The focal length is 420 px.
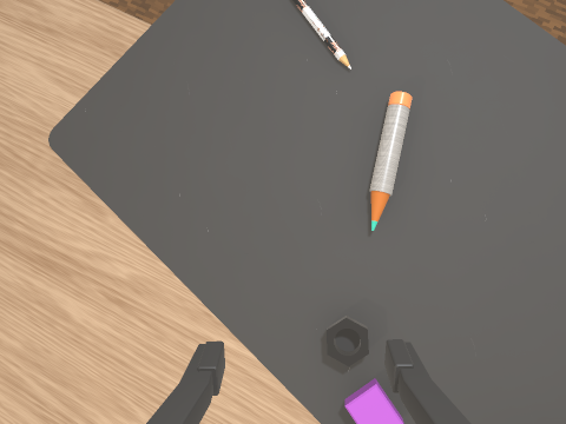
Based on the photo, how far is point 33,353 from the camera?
1.258 feet

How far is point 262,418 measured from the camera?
0.344 meters

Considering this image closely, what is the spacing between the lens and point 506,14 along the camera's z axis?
35.4 centimetres

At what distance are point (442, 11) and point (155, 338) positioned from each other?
38.0 centimetres

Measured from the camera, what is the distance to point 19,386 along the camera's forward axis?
38.2 centimetres

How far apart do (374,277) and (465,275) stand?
2.87 inches

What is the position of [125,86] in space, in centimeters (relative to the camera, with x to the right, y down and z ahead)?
(-14.6, -11.7, 40.3)

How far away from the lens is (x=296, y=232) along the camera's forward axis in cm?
35.9

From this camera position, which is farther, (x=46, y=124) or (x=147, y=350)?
(x=46, y=124)

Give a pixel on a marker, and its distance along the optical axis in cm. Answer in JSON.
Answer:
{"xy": [389, 153], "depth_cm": 33.7}

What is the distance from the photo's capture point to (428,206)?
1.129 ft

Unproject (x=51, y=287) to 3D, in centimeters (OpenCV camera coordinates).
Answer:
(-20.6, 6.8, 38.9)

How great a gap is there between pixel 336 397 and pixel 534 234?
206mm

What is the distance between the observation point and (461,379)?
323 millimetres

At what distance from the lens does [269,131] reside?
1.230ft

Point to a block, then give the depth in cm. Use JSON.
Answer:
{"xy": [372, 405], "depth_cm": 31.3}

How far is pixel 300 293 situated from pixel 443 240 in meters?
0.127

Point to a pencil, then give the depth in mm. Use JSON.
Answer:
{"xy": [322, 32], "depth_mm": 371}

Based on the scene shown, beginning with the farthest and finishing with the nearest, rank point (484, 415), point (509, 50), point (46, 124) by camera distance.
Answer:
1. point (46, 124)
2. point (509, 50)
3. point (484, 415)

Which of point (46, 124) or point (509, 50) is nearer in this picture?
point (509, 50)
